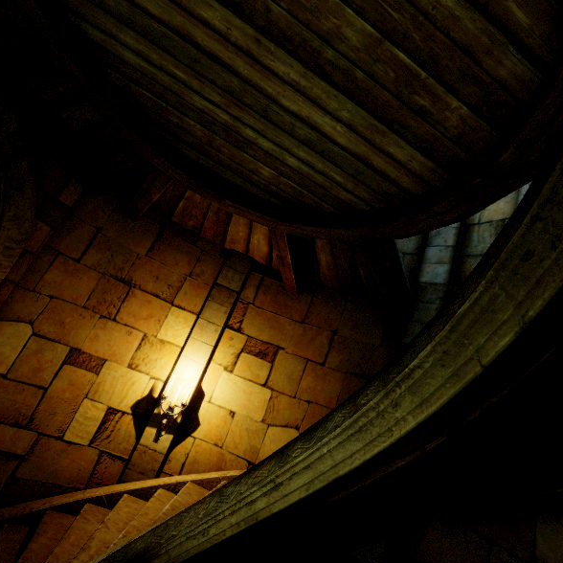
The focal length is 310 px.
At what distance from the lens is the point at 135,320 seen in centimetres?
539

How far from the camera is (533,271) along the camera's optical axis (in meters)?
1.70

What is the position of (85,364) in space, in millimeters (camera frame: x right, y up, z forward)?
(-3198, -1356, 4963)

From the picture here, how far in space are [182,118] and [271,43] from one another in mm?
1241

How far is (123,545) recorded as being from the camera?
2564 millimetres

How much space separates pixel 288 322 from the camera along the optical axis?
19.2ft

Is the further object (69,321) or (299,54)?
(69,321)

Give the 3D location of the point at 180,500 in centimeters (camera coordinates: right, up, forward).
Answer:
(-131, -284, 394)

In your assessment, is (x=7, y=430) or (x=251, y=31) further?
(x=7, y=430)

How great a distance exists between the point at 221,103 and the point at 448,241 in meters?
4.46

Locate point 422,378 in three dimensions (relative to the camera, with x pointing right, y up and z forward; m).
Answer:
(0.95, -0.66, 2.07)

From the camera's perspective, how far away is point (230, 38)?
199 cm

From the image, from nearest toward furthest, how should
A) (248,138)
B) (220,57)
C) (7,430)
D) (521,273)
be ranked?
1. (521,273)
2. (220,57)
3. (248,138)
4. (7,430)

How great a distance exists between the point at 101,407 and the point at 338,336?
13.7 feet

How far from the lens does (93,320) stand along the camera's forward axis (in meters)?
5.07

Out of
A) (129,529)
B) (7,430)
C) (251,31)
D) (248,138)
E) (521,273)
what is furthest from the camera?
(7,430)

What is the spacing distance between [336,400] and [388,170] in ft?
12.7

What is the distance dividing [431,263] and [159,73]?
4.76m

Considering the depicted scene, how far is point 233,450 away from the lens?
5.13 meters

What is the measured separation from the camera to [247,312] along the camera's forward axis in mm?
5917

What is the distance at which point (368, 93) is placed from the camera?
1980mm

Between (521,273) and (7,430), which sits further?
(7,430)

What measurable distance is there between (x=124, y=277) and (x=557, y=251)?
5.65 metres
